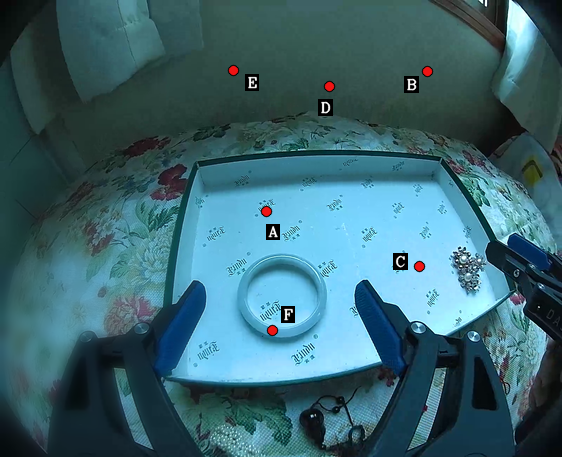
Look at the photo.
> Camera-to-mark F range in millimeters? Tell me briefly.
146 mm from the camera.
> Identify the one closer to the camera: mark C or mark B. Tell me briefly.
mark C
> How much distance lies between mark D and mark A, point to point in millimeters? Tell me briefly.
approx 345 mm
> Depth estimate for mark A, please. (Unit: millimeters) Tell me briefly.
About 220 mm.
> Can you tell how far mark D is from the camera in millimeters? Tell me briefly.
That's 382 mm.
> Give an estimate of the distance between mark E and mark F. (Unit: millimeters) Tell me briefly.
~435 mm
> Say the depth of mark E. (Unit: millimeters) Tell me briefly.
About 337 mm.
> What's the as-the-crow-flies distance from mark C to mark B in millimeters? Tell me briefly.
Around 493 mm, point to point.
